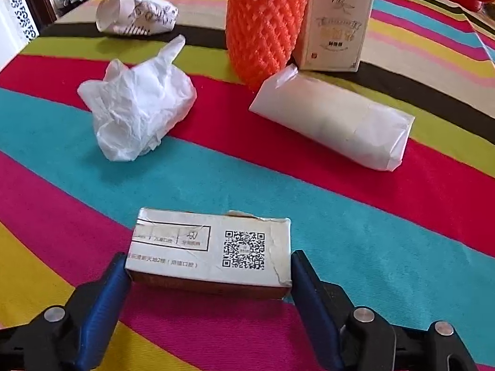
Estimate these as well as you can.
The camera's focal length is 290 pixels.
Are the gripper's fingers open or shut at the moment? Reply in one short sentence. The gripper's fingers are open, spread apart on either side of a small box.
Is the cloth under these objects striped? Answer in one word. Yes
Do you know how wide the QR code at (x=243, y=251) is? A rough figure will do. 17 mm.
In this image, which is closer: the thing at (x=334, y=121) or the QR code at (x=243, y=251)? The QR code.
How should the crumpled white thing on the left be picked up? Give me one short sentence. Pinch it lightly from the sides, since it looks thin and easily squashed.
